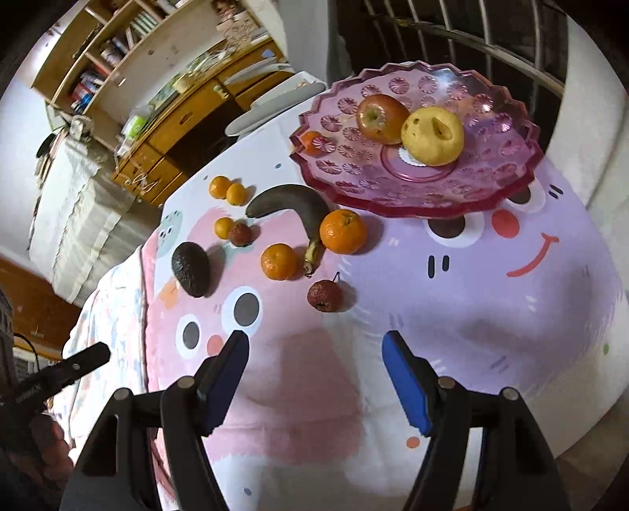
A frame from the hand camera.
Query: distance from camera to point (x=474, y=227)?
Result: Its depth is about 19.9 cm.
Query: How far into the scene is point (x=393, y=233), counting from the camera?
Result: Maybe 23.5 cm.
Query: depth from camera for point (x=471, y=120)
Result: The depth is 21.1 cm.
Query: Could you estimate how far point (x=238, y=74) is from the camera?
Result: Roughly 68.5 cm.
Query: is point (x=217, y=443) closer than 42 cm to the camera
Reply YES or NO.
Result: YES
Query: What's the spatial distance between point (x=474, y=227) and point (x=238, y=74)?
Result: Close to 100.7 cm.
